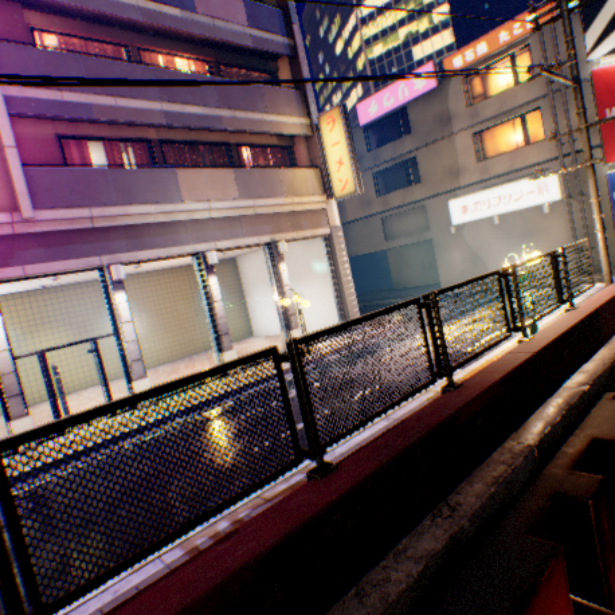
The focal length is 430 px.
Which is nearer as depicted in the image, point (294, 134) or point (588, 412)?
point (588, 412)

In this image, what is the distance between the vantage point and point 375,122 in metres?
27.2

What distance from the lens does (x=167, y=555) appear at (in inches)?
208

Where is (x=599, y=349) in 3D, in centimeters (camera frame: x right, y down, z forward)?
(570, 82, 784)

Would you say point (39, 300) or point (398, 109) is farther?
point (398, 109)

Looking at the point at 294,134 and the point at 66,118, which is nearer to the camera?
the point at 66,118

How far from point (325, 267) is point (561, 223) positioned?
12.0 meters

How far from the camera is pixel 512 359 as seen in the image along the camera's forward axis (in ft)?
19.9

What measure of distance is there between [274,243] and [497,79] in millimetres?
15479

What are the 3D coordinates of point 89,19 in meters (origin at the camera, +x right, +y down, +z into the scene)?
(-6.68, -8.96, 13.86)

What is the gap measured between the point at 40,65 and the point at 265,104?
6980mm

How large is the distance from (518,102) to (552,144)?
9.08ft

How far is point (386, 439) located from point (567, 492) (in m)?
2.21

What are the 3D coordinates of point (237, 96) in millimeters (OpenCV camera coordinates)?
(-2415, -7522, 15377)

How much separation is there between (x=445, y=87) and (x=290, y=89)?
33.3 feet

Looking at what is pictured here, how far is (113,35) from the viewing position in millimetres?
14320

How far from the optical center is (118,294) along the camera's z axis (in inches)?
506

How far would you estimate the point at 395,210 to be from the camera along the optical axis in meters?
27.5

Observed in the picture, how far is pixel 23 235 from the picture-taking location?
11.6 metres

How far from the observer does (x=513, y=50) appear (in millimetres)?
19840

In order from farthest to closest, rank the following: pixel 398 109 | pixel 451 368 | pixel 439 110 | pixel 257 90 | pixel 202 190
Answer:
pixel 398 109 → pixel 439 110 → pixel 257 90 → pixel 202 190 → pixel 451 368

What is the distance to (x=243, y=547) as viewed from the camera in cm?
327

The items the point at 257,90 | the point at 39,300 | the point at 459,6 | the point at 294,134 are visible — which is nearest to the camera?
the point at 257,90
